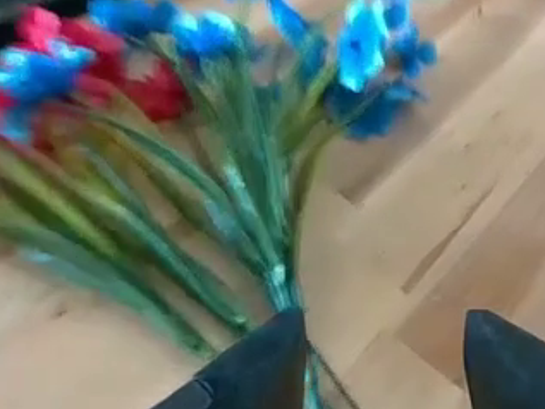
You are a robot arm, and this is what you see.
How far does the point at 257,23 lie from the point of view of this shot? 0.347m
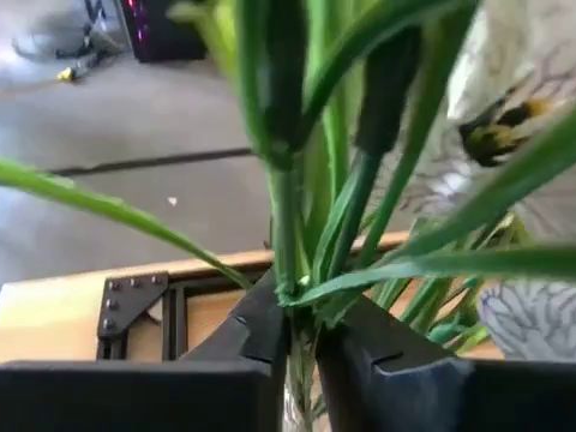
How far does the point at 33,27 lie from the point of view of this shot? 2.750m
